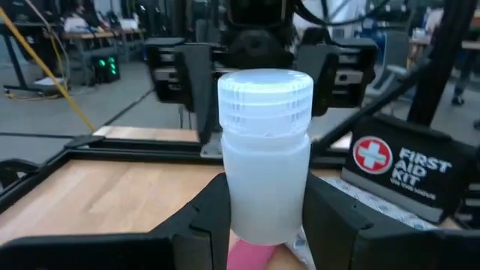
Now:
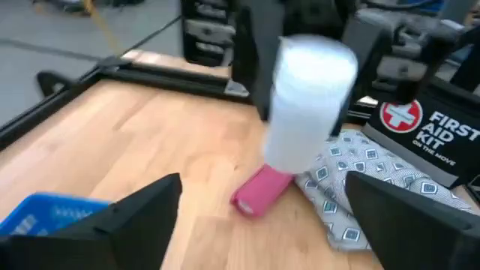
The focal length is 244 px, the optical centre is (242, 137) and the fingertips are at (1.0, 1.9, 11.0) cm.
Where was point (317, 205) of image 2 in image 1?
[309, 265]
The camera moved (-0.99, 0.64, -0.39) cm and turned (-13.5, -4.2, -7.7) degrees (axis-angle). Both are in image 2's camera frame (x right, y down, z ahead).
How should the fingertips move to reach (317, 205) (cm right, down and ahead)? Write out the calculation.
In image 1: (309, 265)
Lens distortion: small
Without the rotation = (309, 265) rotated by (13.5, 4.2, 7.7) degrees = (309, 209)
Disparity in x = 309 - 317 = -8 px, too small to triangulate
Estimated depth: about 31.5 cm
Right of the camera: about 9.8 cm
Down from the camera: about 8.9 cm
Offset = (right, down, depth) - fingertips = (9.8, 8.9, 31.5) - (1.0, 1.9, 11.0) = (8.8, 7.0, 20.5) cm
Is that point where the fingertips would close? no
